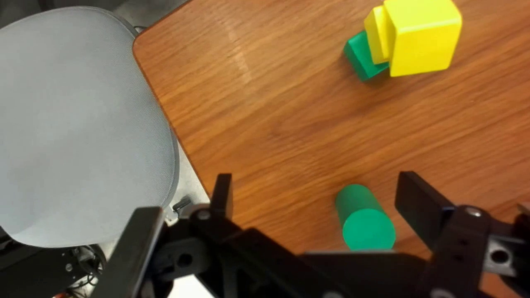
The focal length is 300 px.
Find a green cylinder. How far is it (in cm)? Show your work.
Pixel: (369, 231)
Edge pixels: (341, 224), (384, 213)
Span in the image = √((384 − 341)² + (224 − 213)²) = 44 px
Actual span ≈ 2.5 cm
Depth = focal length × actual span / span in the image = 300 × 2.5 / 44 = 17.0 cm
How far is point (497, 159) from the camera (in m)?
0.21
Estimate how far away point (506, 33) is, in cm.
20.1
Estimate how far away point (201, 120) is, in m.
0.24
